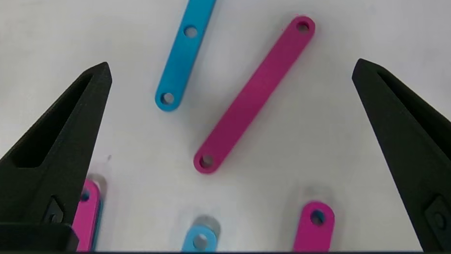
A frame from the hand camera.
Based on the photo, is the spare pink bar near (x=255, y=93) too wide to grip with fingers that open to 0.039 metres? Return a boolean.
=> false
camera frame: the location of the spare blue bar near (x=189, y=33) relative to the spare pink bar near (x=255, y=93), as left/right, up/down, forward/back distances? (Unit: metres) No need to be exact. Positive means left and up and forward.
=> (+0.04, +0.04, +0.02)
